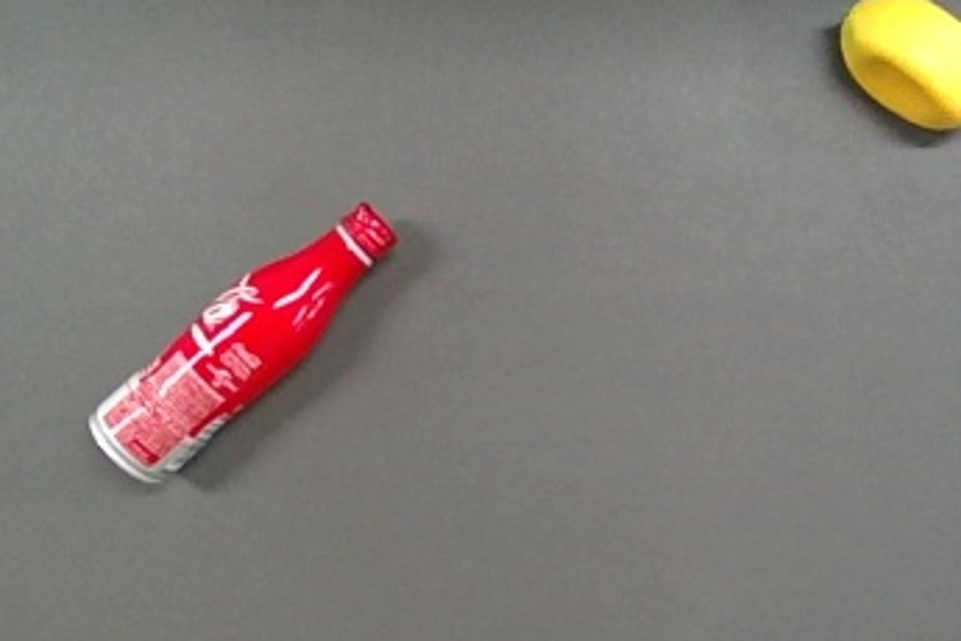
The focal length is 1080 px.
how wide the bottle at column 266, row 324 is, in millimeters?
51
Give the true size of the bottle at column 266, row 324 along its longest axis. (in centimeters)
19
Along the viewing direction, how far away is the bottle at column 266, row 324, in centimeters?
55
